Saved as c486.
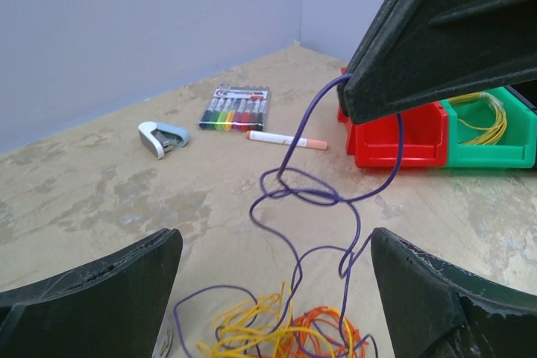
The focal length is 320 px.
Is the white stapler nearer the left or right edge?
left
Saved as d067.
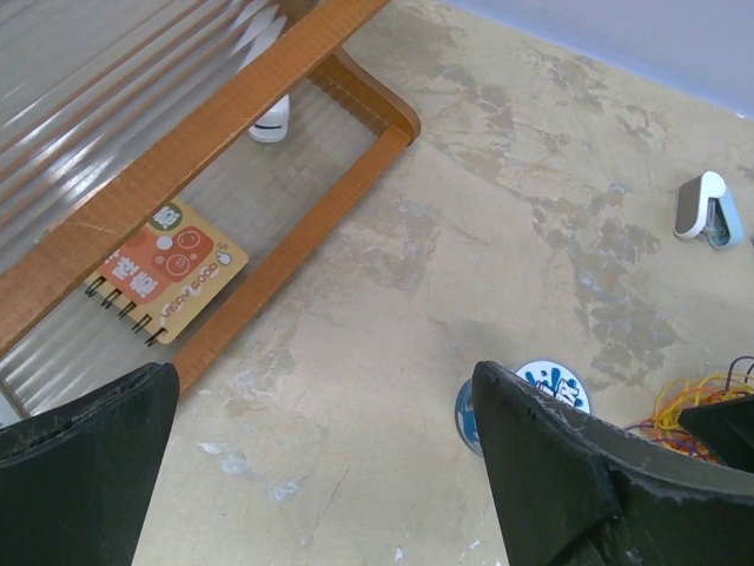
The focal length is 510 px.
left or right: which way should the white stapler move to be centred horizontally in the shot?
left
